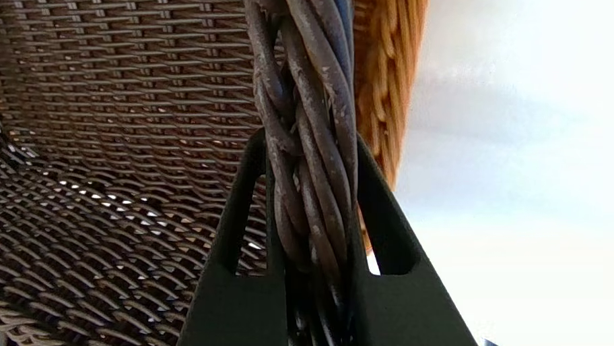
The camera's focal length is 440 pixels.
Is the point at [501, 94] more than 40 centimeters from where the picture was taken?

No.

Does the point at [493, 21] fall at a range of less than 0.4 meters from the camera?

Yes.

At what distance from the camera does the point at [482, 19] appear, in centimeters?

Approximately 26.3 centimeters.

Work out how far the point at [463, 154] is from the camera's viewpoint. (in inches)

Approximately 11.7 inches.

